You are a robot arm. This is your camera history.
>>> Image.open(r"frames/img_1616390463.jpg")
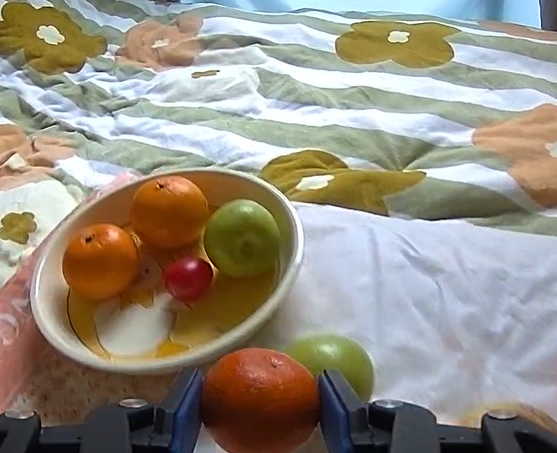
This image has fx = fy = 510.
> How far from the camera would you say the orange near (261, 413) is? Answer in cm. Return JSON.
{"answer_cm": 12.0}
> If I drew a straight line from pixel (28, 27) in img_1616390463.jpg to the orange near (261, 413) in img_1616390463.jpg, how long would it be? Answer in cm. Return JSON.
{"answer_cm": 133.7}
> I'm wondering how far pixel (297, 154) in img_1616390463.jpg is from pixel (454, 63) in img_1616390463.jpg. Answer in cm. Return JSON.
{"answer_cm": 42.1}
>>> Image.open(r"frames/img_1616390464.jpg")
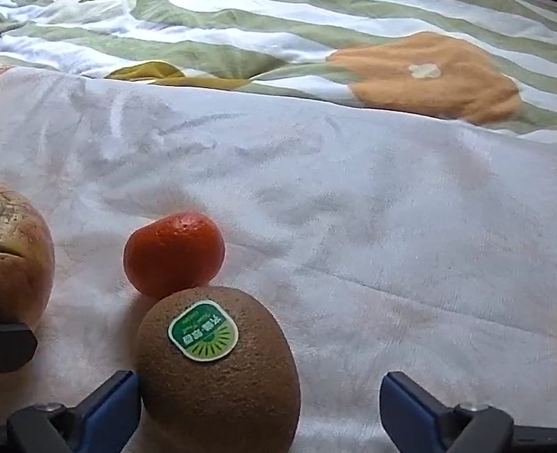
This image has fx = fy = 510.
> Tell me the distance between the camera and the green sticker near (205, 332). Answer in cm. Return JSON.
{"answer_cm": 15.0}
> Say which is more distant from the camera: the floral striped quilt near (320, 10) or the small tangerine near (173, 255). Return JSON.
{"answer": "floral striped quilt"}
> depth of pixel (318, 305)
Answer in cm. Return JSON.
{"answer_cm": 20.2}
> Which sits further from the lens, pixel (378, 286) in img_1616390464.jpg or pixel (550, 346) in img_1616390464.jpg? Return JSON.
{"answer": "pixel (378, 286) in img_1616390464.jpg"}
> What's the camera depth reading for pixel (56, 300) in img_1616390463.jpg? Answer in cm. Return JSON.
{"answer_cm": 35.9}
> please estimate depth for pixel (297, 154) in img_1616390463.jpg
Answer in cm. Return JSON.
{"answer_cm": 83.5}
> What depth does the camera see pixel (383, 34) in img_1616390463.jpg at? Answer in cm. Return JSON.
{"answer_cm": 110.6}
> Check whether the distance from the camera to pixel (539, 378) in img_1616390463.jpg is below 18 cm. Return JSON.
{"answer": false}
